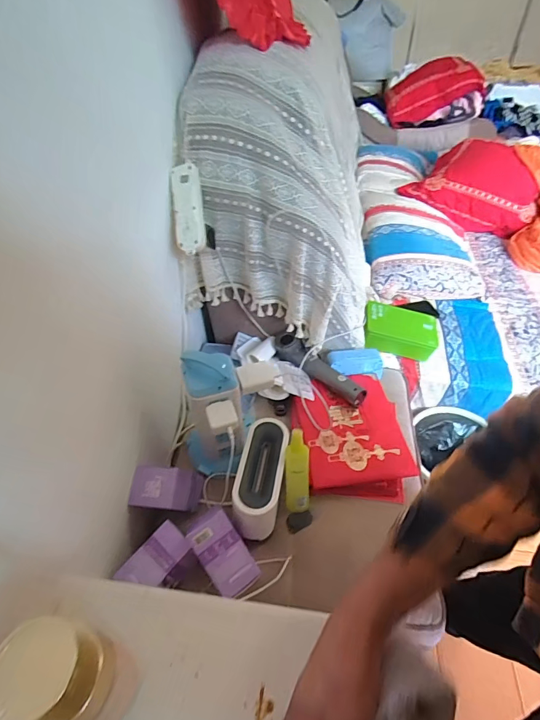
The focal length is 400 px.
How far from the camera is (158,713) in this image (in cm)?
41.8

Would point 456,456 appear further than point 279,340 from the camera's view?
No

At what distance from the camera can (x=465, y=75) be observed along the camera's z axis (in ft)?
6.926

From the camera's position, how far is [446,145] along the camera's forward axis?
90.91 inches

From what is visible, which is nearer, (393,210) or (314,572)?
(314,572)

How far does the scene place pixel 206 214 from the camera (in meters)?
0.868

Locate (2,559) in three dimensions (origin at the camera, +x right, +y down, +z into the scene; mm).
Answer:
(-272, 202, 408)

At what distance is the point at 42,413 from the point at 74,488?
7.22 inches

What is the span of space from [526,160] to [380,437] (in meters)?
1.394

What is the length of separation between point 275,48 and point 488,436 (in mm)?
860

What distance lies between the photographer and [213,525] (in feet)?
2.224

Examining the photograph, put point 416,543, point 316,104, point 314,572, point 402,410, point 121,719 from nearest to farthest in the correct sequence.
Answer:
point 416,543, point 121,719, point 314,572, point 316,104, point 402,410

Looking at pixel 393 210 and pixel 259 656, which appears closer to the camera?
pixel 259 656

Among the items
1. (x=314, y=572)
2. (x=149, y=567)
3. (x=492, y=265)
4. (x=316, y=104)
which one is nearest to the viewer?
(x=149, y=567)

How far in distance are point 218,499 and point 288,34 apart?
3.217 ft

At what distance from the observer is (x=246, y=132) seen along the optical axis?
0.794 meters

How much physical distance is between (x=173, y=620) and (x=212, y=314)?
0.797 meters

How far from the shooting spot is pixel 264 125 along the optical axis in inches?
31.57

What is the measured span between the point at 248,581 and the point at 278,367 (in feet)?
1.710

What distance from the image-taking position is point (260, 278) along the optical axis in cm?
95.4

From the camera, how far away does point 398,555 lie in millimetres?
330

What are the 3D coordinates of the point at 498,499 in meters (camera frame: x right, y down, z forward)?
(0.181, 0.110, 0.318)

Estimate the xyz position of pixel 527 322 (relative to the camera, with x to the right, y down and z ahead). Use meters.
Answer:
(0.812, -0.119, 1.266)
